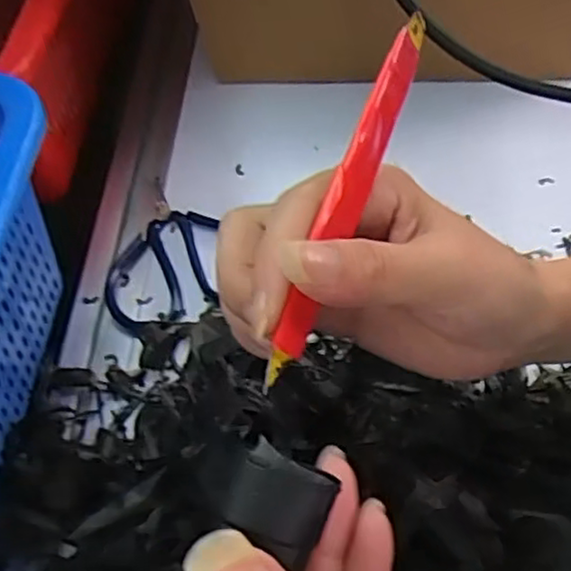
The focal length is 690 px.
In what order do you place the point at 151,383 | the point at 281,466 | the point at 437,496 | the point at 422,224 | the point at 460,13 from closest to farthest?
the point at 281,466
the point at 422,224
the point at 437,496
the point at 151,383
the point at 460,13

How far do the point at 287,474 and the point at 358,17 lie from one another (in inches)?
15.15

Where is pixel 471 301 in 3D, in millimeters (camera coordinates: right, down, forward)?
(58, 5, 210)

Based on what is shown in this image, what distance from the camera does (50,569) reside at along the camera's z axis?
12.85 inches

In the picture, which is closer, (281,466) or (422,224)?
(281,466)

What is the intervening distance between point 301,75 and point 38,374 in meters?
0.27

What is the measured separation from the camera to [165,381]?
385 mm

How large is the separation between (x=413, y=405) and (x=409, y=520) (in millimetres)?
68

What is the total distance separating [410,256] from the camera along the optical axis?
20.3 cm

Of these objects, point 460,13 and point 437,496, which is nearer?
point 437,496

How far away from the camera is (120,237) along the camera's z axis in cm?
49.7

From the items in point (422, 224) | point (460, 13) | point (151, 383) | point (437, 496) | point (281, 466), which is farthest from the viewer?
point (460, 13)

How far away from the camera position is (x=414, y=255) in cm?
20.3

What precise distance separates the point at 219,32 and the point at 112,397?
0.25 meters

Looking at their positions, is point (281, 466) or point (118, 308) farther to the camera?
point (118, 308)

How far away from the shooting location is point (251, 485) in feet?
0.47

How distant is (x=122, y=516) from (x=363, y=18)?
33.4 cm

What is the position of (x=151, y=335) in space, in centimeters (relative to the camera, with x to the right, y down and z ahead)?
(-7.0, 2.9, 39.7)

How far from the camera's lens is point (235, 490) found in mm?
145

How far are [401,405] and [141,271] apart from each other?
19.4cm

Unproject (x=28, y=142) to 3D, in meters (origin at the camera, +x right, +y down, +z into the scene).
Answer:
(-0.108, -0.061, 0.335)

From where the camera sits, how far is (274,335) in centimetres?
19.2

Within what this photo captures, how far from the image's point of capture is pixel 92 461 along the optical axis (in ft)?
1.12
